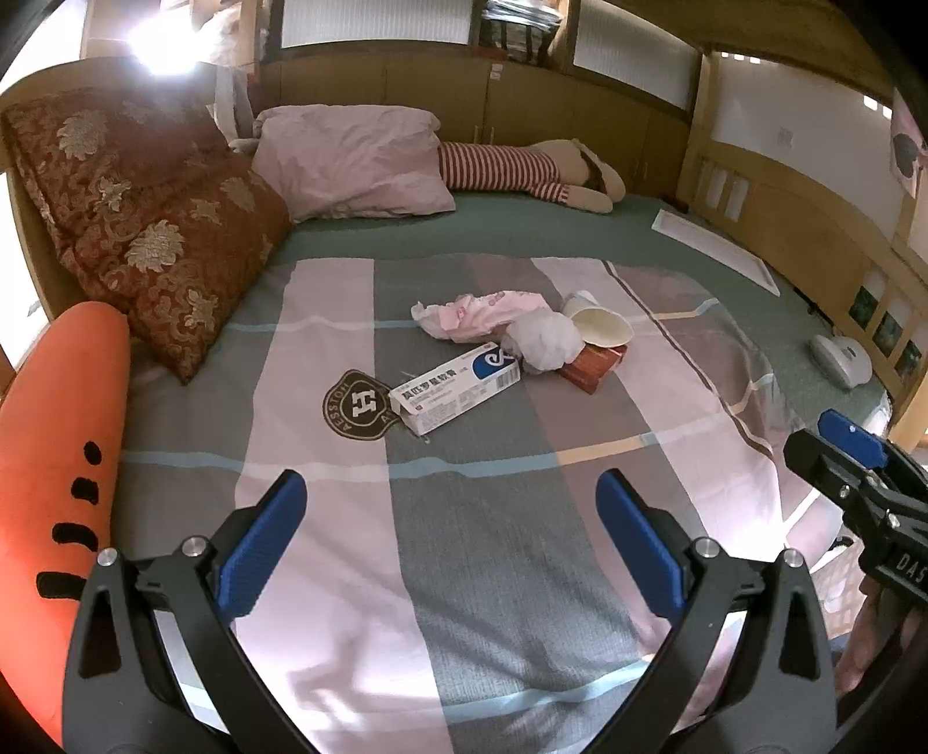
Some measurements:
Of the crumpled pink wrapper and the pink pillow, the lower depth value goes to the crumpled pink wrapper.
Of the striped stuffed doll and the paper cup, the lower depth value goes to the paper cup.
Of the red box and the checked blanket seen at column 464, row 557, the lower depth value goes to the checked blanket.
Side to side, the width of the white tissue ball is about 7.1 centimeters.
